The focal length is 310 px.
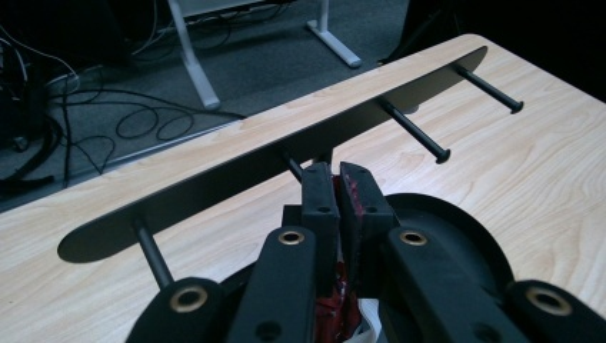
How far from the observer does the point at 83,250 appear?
110mm

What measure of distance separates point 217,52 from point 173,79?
11.78 inches

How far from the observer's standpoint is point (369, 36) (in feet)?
5.908

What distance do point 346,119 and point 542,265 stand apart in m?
0.285

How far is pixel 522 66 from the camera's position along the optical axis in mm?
502

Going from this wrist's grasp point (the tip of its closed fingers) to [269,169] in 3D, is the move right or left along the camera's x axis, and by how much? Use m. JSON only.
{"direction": "left", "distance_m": 0.025}

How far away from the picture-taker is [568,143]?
15.71 inches

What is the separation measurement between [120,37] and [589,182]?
1.483m

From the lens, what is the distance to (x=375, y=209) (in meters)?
0.080

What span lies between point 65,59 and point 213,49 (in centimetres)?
69.4

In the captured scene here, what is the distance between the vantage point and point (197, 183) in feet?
0.397

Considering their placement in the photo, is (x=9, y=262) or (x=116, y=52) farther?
(x=116, y=52)

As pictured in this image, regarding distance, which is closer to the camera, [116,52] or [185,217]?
[185,217]

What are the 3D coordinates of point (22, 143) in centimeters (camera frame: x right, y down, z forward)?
(-109.8, -11.1, 120.1)

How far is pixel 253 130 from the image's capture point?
41.1 centimetres

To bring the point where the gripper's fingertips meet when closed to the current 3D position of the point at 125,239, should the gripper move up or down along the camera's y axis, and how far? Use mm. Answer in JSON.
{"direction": "down", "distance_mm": 18}

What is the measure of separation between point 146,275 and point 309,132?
246 mm

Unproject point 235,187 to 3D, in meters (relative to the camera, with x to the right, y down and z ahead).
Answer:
(-0.030, 0.007, 0.137)

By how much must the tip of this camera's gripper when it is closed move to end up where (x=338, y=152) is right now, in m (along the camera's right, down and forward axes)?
(0.034, -0.032, 0.276)

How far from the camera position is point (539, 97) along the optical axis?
1.489 ft

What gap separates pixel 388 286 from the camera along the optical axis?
0.246 ft

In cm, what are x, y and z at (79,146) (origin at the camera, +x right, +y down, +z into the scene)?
(-89.9, -10.2, 123.5)

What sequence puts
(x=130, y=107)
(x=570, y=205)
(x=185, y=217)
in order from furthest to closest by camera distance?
(x=130, y=107)
(x=570, y=205)
(x=185, y=217)

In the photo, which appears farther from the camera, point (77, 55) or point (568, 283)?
point (77, 55)

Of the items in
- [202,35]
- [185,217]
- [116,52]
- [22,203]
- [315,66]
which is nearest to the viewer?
[185,217]

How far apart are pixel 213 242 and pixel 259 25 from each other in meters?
1.803

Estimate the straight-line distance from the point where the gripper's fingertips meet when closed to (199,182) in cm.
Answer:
5.1
